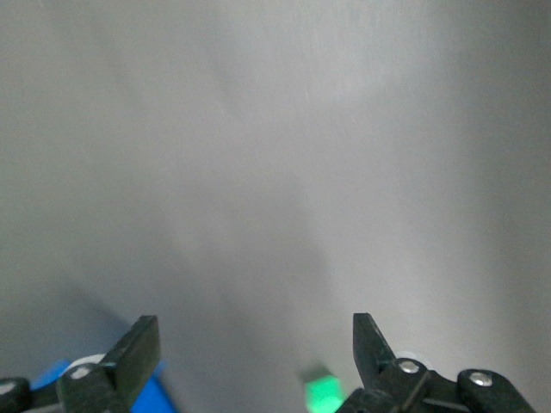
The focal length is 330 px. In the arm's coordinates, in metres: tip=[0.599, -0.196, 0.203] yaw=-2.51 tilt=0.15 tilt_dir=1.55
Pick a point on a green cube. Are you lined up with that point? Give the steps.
Green cube: at (320, 393)
Going straight down, the gripper lands at: (285, 229)
Gap right in the image ≈ 0.039 m
Gap up in the image ≈ -0.202 m
Image right, in the arm's axes = (cos(yaw), sin(yaw)) = (cos(-2.51), sin(-2.51)) = (-0.807, -0.590)
Image up, in the arm's axes = (-sin(yaw), cos(yaw)) = (0.590, -0.807)
Move = gap right * image right + gap up * image up = 0.039 * (-0.807, -0.590) + (-0.202) * (0.590, -0.807) = (-0.151, 0.140) m
Target = tip + move = (0.599, -0.196) + (-0.151, 0.140) = (0.448, -0.056) m
Distance to move = sqrt((-0.151)^2 + 0.140^2) = 0.206 m
Lined up (within 0.02 m)? 0.206 >= 0.02, so no
